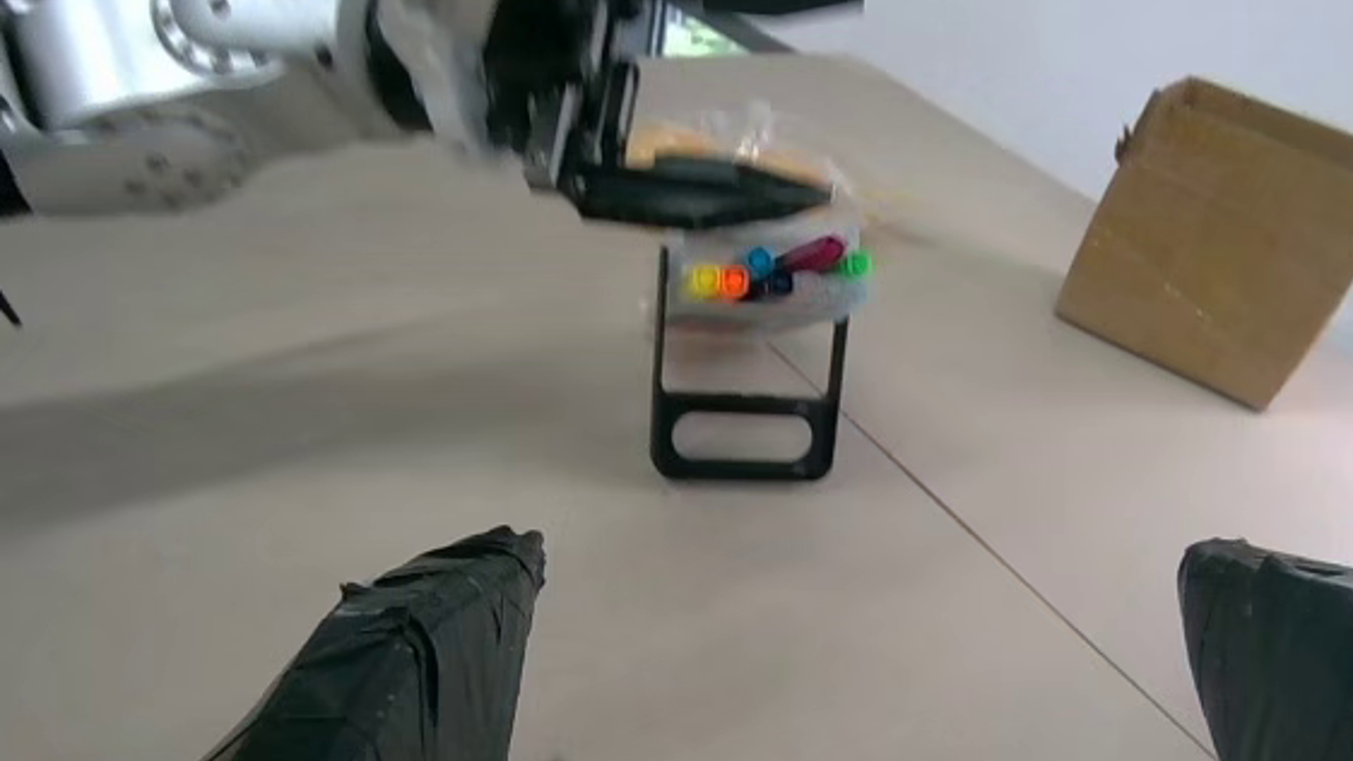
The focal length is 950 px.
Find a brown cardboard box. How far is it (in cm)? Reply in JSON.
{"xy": [1243, 213], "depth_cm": 47.3}
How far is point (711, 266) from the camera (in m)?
0.317
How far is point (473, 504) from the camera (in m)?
0.334
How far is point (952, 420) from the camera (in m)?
0.436
